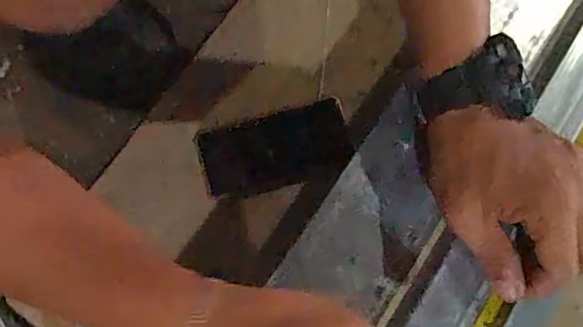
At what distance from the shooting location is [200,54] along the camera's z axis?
605 mm

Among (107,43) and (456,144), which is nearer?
(456,144)

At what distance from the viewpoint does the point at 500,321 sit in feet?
1.120

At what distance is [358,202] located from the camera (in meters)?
0.380

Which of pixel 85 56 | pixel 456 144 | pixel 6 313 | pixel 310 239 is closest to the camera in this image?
pixel 456 144

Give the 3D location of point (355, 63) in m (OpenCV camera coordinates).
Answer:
(0.073, -0.115, 0.614)

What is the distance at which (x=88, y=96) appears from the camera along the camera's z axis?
1.969 ft

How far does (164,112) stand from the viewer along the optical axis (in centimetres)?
58.9

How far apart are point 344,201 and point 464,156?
0.296ft

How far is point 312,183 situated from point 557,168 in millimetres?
297

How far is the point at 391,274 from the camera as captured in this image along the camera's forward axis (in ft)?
1.188

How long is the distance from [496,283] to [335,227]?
0.354 feet

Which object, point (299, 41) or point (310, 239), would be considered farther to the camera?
point (299, 41)

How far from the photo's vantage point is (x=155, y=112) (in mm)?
589

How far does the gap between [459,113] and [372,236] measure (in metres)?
0.101

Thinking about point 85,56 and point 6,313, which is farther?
point 85,56

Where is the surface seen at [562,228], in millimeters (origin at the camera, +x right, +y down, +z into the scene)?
(155, 37, 312)

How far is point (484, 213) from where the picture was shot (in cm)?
32.7

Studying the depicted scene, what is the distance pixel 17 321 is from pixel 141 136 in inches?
8.95

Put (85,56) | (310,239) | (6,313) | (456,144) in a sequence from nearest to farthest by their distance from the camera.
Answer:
(456,144), (310,239), (6,313), (85,56)

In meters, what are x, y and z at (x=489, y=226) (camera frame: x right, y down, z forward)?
(0.120, 0.038, 0.330)

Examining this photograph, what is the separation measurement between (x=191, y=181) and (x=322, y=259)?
9.63 inches

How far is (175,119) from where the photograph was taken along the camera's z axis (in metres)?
0.585
